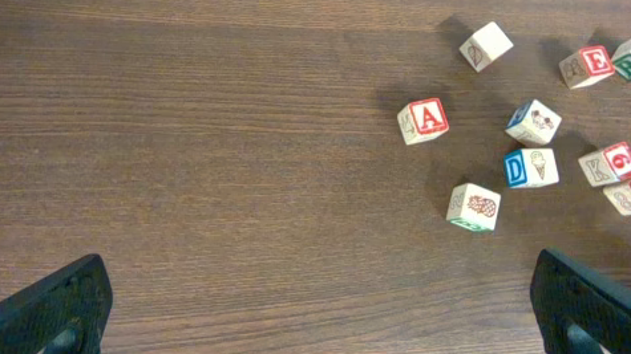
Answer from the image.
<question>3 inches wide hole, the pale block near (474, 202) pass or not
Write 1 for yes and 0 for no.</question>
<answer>1</answer>
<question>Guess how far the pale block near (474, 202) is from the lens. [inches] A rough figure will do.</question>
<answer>14</answer>
